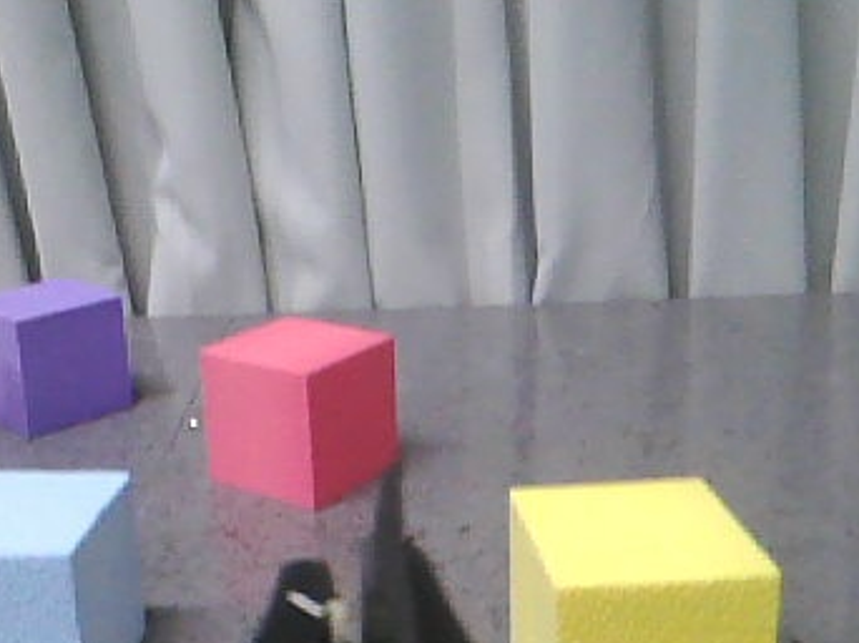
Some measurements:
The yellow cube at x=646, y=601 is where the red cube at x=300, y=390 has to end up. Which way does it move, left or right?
Right.
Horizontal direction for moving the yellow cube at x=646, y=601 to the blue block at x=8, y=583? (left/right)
Left.
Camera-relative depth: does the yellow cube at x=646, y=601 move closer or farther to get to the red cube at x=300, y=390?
Farther.
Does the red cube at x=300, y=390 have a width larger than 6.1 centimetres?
Yes.
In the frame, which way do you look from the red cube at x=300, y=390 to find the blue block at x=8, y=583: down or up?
Down.
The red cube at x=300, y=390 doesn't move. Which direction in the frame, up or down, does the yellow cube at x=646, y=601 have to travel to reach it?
Up.
